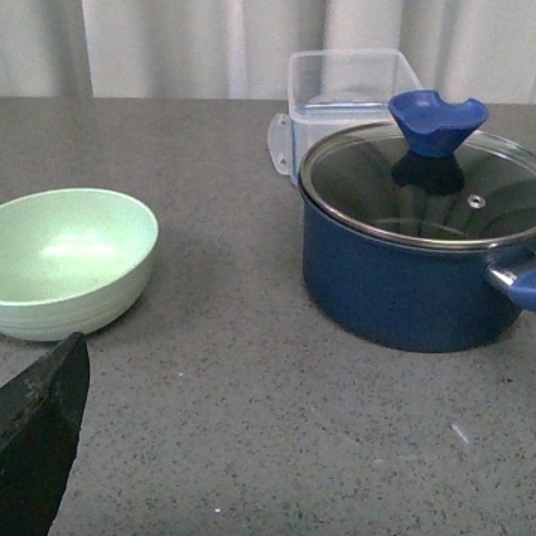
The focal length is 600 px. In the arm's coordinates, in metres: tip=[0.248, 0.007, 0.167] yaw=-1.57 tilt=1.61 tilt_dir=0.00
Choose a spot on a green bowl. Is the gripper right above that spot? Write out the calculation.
Green bowl: pixel (51, 264)
Spot straight below the gripper: below the picture
Gap right in the picture ≈ -0.176 m
Gap up in the picture ≈ 0.289 m
Picture right, in the arm's axes = (cos(yaw), sin(yaw)) = (cos(-1.57), sin(-1.57)) = (0.001, -1.000)
Picture up, in the arm's axes = (-sin(yaw), cos(yaw)) = (1.000, 0.001)
Move = gap right × picture right + gap up × picture up = -0.176 × (0.001, -1.000) + 0.289 × (1.000, 0.001) = (0.289, 0.176) m
New position = tip + move = (0.248, 0.007) + (0.289, 0.176) = (0.537, 0.183) m
Length of the move = √(0.289² + 0.176²) = 0.338 m
Lined up (within 0.02 m)? 0.338 ≥ 0.02, so no
